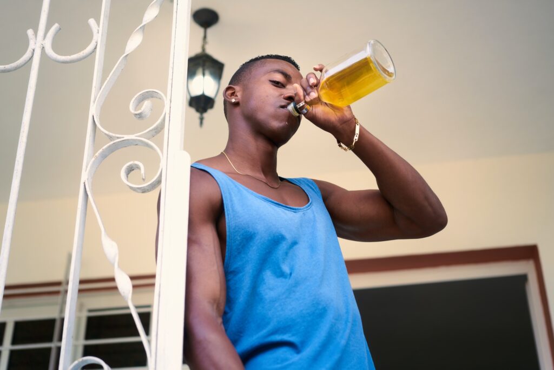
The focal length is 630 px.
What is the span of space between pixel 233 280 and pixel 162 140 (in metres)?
2.32

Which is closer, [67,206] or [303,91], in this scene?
[303,91]

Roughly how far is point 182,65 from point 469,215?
8.33 feet

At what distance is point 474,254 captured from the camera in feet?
10.6

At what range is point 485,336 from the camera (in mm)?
5016

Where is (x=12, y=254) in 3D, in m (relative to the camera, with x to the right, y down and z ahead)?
(-1.50, 0.39, 3.58)

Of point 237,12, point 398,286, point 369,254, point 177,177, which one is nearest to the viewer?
point 177,177

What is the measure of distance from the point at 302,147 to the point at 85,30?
1.24m

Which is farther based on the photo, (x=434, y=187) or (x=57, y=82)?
(x=434, y=187)

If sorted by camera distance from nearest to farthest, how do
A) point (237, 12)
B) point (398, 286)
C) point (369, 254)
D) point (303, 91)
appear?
1. point (303, 91)
2. point (237, 12)
3. point (369, 254)
4. point (398, 286)

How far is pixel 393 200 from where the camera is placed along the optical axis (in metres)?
1.30

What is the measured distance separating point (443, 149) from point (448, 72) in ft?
2.03

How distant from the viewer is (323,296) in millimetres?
1017

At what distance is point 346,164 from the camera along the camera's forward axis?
3.47 meters

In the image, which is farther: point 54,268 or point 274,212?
point 54,268

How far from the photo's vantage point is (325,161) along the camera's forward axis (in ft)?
11.3

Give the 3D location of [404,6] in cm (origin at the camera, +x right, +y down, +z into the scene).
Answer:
(51, -71, 251)

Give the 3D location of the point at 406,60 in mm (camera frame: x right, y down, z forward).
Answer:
(568, -548, 2777)

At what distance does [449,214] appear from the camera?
130 inches

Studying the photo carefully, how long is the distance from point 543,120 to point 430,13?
3.29ft

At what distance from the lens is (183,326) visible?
886 millimetres

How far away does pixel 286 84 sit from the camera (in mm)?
1301

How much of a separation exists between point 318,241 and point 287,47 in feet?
5.79
